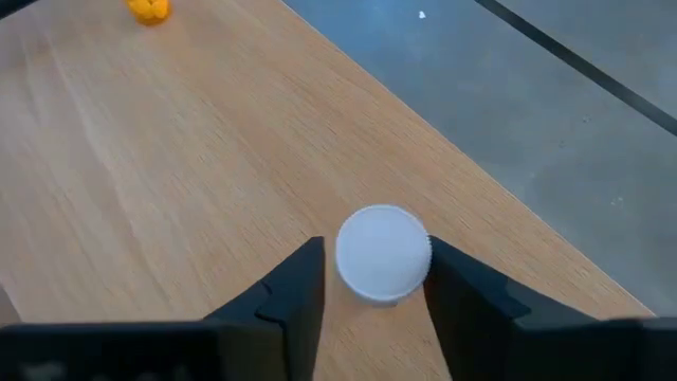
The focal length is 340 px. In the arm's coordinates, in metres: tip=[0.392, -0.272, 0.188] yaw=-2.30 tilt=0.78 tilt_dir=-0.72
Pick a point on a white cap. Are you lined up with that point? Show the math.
White cap: at (384, 252)
Where the gripper would land if it went straight down: (379, 249)
Error right in the image ≈ -0.001 m
Error up in the image ≈ -0.005 m
Image right, in the arm's axes = (cos(yaw), sin(yaw)) = (cos(-2.30), sin(-2.30)) = (-0.666, -0.746)
Image up, in the arm's axes = (-sin(yaw), cos(yaw)) = (0.746, -0.666)
Move = error right · image right + error up · image up = -0.001 · (-0.666, -0.746) + (-0.005) · (0.746, -0.666) = (-0.003, 0.004) m
Target = tip + move = (0.392, -0.272) + (-0.003, 0.004) = (0.389, -0.268) m
Distance to move = √((-0.003)² + 0.004²) = 0.005 m
Lined up (within 0.02 m)? 0.005 < 0.02, so yes
